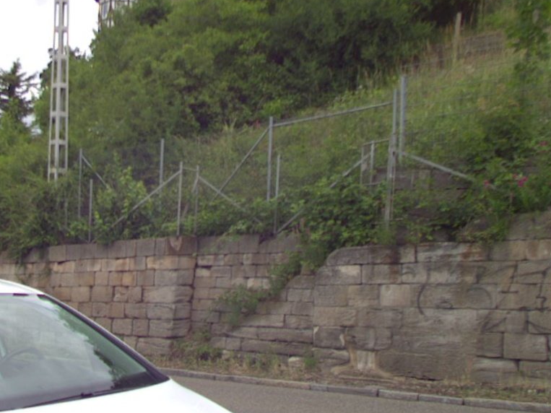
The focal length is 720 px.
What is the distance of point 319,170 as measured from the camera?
12.9 meters

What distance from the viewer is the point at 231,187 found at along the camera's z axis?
51.1 feet

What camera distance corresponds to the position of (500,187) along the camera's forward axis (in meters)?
10.3

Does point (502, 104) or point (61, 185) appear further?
point (61, 185)

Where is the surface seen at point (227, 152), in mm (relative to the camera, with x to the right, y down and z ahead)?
(-1148, -1176, 16595)

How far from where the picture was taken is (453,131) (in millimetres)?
12412

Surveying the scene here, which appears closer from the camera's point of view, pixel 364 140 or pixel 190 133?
pixel 364 140

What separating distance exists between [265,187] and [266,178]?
333mm

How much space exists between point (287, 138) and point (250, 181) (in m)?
1.53

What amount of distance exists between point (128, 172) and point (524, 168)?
7.25 metres

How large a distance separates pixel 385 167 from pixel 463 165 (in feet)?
4.12

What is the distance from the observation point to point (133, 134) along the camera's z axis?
55.5 ft

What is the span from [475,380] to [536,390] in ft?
2.28

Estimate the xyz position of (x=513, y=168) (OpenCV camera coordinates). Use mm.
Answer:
(2969, -444, 10323)

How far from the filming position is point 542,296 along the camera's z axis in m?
9.65

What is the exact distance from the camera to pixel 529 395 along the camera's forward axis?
31.0 ft

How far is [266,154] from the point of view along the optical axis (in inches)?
615

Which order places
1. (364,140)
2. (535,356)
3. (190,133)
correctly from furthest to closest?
(190,133) > (364,140) > (535,356)

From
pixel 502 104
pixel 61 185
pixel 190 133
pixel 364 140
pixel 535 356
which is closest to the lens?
pixel 535 356

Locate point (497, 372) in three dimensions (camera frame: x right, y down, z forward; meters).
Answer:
(2.72, 2.06, 9.79)

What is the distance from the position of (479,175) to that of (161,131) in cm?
865

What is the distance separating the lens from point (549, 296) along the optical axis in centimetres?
966
